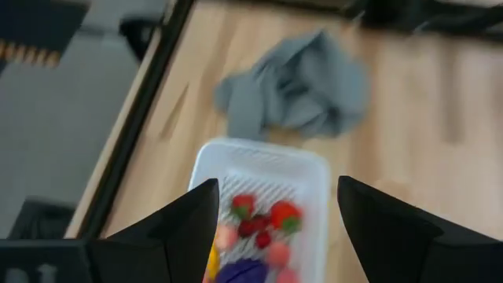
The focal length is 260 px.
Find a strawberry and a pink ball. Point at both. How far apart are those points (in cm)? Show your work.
Strawberry: pixel (244, 200), depth ≈ 33.4 cm
Pink ball: pixel (278, 252), depth ≈ 30.9 cm
Offset in the image plane ≈ 7.2 cm
Depth offset = 33.4 − 30.9 = 2.5 cm
Total distance = √(offset in the image plane² + depth offset²) = √(7.2² + 2.5²) = 7.6 cm
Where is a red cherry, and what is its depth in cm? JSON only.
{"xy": [262, 240], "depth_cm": 32.1}
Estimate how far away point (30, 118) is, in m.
1.295
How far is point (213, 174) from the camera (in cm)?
34.9
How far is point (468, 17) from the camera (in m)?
0.437
